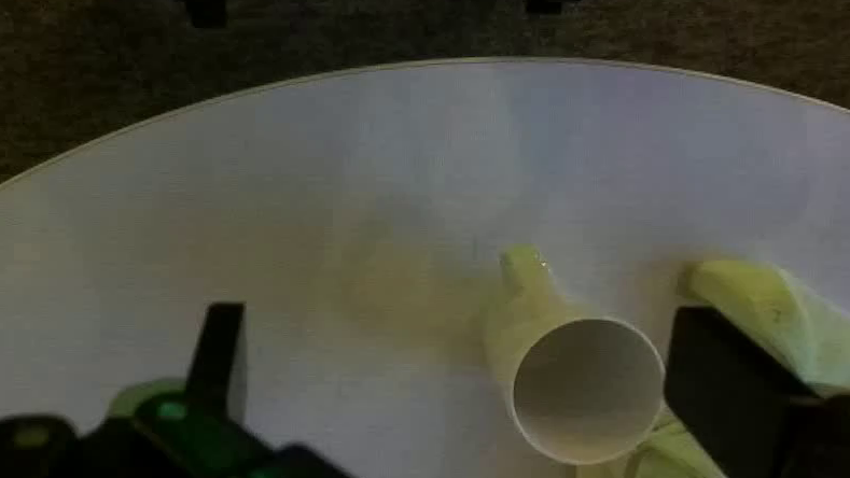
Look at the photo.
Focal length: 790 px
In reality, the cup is 0.08 m wide.
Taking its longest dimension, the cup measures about 0.11 m.
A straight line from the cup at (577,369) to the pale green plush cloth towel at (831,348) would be 0.17 m long.
